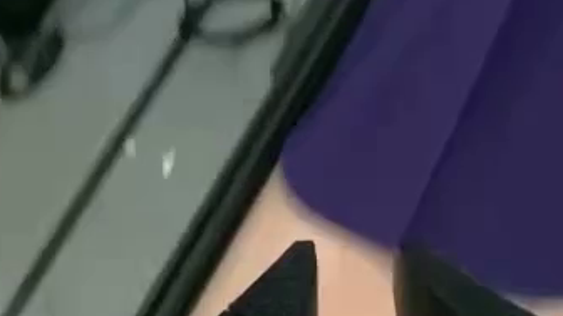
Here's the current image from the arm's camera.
How big is the depth gap between the surface at column 20, row 84 and the surface at column 87, row 199? [cm] Digits only.
41.2
Which one is less deep in the scene, the surface at column 342, row 268 or the surface at column 443, row 286?
surface at column 443, row 286
How far away does the surface at column 284, row 102 sit from the point where this was shot? [cm] Digits only.
31.7
How far is the surface at column 240, row 285 from where the picture was taken? [cm] Digits only.
30.1
How far apart, point to point, are the surface at column 20, row 84 and the surface at column 342, row 268? [cm] Digits only.
206.4
Distance from the surface at column 240, row 285 to the surface at column 443, row 286? [cm] Digits only.
23.0
